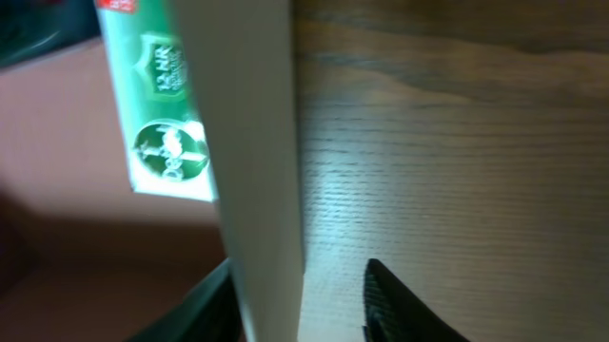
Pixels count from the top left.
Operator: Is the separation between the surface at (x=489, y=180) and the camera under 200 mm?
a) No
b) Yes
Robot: b
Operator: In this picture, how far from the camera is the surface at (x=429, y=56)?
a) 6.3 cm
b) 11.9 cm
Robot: b
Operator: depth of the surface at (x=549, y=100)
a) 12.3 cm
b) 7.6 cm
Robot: a
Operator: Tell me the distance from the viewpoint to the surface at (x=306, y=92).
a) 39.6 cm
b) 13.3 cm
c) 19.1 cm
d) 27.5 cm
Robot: b
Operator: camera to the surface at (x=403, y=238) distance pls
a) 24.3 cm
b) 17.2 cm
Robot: b
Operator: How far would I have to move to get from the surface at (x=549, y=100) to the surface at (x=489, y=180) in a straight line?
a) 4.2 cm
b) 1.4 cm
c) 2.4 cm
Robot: a
